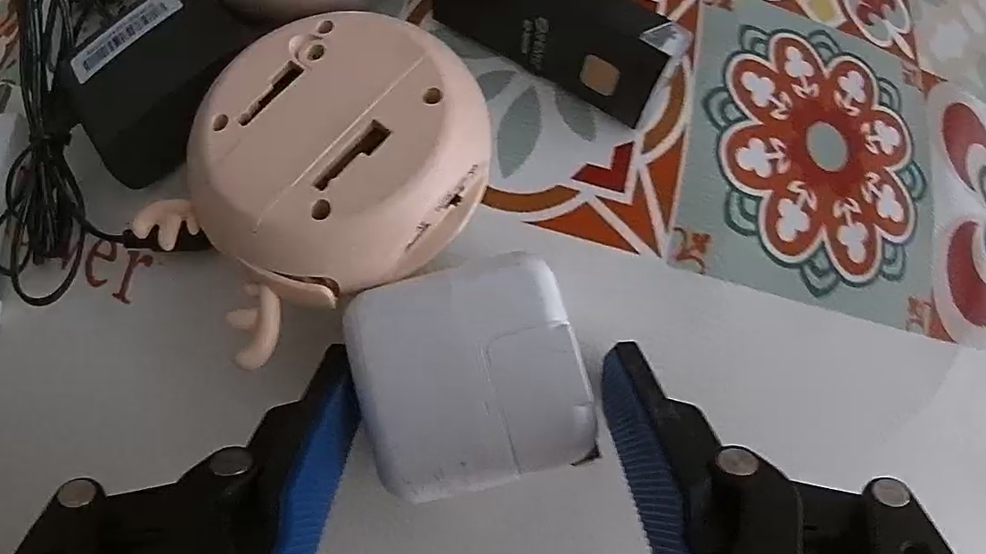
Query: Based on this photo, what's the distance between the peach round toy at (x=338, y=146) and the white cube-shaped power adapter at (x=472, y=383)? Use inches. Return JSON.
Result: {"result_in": 2.1}
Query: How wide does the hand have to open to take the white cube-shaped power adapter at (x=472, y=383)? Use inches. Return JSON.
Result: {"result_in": 1.7}
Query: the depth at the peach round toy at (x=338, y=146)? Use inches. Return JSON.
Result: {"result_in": 4.3}
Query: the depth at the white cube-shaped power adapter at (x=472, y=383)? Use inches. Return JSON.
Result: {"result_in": 3.9}
